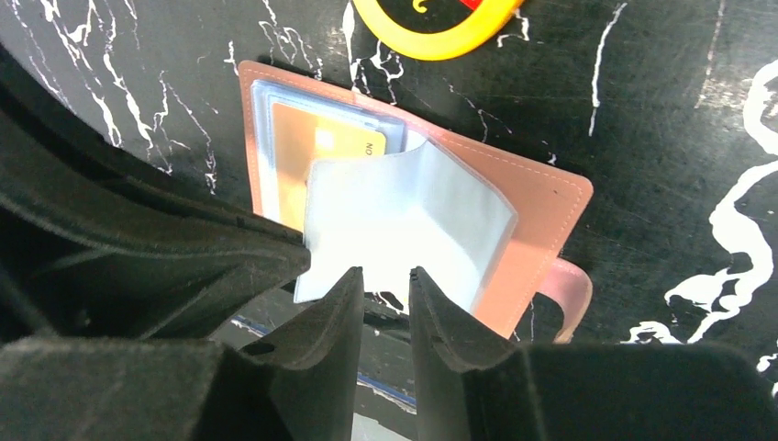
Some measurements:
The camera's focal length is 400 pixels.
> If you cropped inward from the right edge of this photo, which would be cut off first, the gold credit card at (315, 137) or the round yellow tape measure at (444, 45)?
the round yellow tape measure
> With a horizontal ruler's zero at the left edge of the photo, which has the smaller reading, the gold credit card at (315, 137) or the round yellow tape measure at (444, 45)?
the gold credit card
